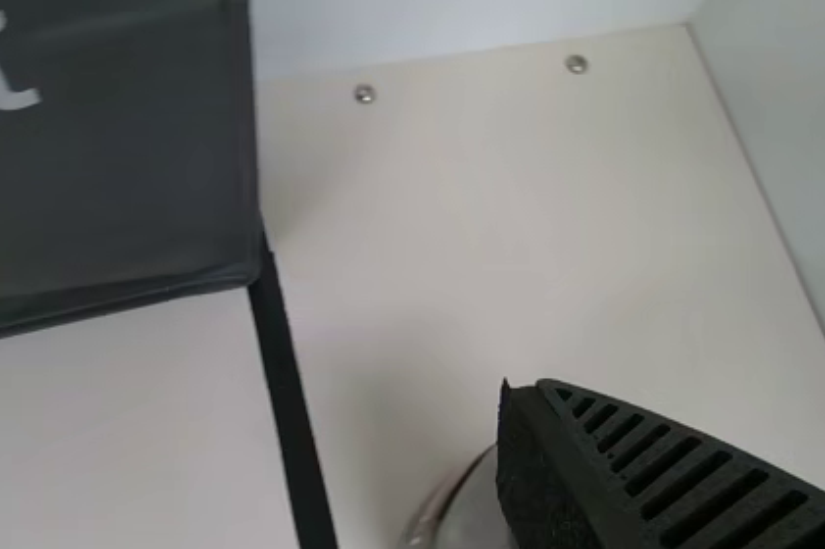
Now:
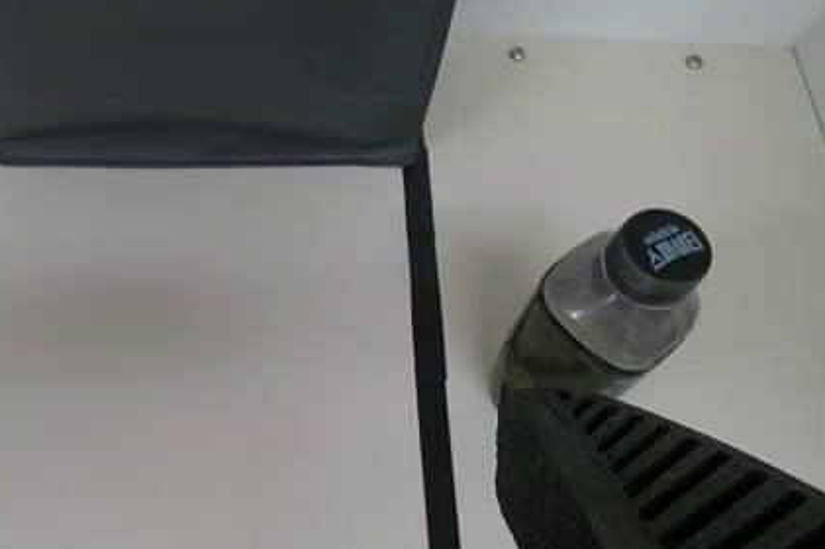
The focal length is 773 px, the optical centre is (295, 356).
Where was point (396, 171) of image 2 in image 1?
[239, 292]
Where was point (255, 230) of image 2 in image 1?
[75, 414]
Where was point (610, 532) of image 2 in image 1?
on the gripper
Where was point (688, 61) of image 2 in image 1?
[570, 64]
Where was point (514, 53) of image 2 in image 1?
[360, 94]
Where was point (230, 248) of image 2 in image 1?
[46, 446]
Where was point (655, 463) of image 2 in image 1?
on the gripper
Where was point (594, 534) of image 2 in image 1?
on the gripper
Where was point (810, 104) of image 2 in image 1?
[715, 96]
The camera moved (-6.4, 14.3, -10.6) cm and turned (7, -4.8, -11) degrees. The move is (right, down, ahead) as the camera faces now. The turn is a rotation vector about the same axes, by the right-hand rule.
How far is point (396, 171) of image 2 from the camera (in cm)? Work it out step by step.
In image 1: (239, 292)
Lens distortion: small
Without the rotation = (239, 292) rotated by (-7, 4.8, 11) degrees = (308, 383)
Parallax in y = 383 - 171 = 212 px
Pixels from centre = 383 - 356 = 27 px
Depth = (focal length · move down - pixels from centre · move ahead) / parallax = (773 · 14.3 - 27 · (-10.6)) / 212 = (11053.9 - (-286.2)) / 212 = 11340.1 / 212 = 53.5 cm
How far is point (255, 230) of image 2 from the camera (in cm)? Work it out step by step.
In image 1: (75, 414)
Lens distortion: small
Without the rotation = (75, 414) rotated by (-7, 4.8, 11) degrees = (125, 471)
Parallax in y = 471 - 230 = 241 px
Pixels from centre = 471 - 356 = 115 px
Depth = (focal length · move down - pixels from centre · move ahead) / parallax = (773 · 14.3 - 115 · (-10.6)) / 241 = (11053.9 - (-1219)) / 241 = 12272.9 / 241 = 50.9 cm
